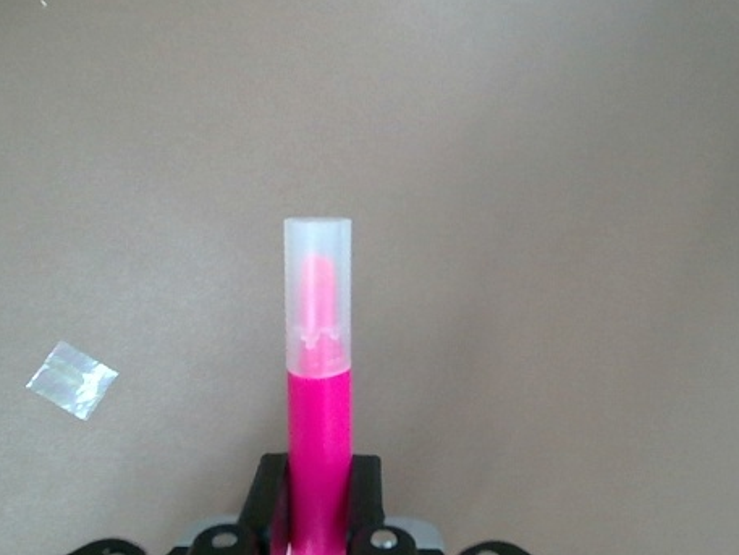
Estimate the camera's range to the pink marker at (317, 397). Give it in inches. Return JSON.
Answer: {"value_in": 5.5}
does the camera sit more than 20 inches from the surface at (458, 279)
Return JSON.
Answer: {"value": false}
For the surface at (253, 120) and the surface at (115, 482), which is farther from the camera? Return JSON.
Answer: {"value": "surface at (253, 120)"}
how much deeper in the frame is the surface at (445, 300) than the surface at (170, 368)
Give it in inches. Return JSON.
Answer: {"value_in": 1.8}
